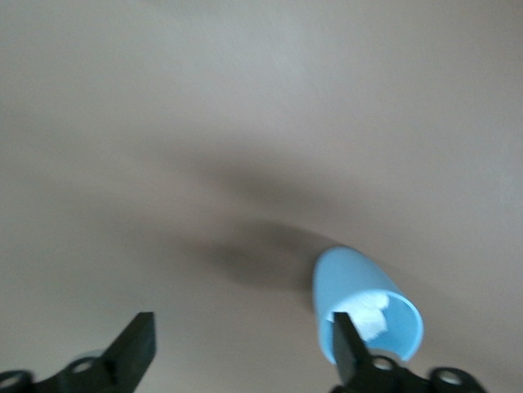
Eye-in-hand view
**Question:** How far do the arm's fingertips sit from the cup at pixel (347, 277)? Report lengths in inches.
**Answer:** 5.1

